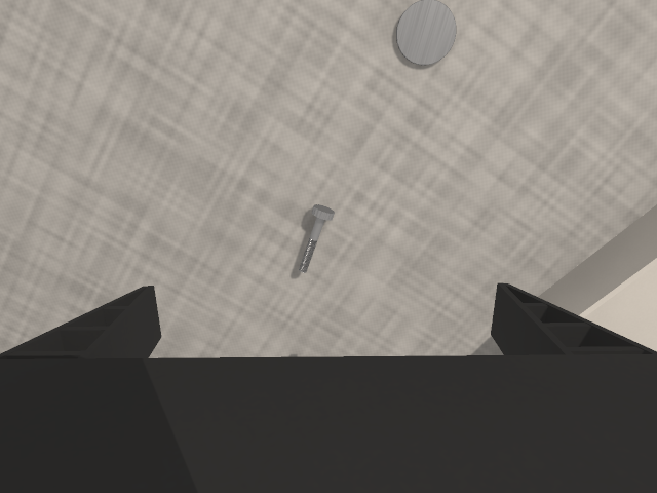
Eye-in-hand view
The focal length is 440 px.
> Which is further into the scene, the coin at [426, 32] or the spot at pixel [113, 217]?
The spot at pixel [113, 217] is more distant.
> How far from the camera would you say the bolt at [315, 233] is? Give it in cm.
The depth is 19.4 centimeters.
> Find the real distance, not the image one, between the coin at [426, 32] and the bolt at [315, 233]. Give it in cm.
approx 9.1 centimeters
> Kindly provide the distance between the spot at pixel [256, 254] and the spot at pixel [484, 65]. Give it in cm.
Close to 12.5 centimeters.
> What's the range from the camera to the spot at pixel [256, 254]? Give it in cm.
Around 20.5 centimeters.
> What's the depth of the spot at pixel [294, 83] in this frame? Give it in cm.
That's 17.8 centimeters.
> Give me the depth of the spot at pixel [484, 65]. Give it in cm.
It's roughly 17.5 centimeters from the lens.
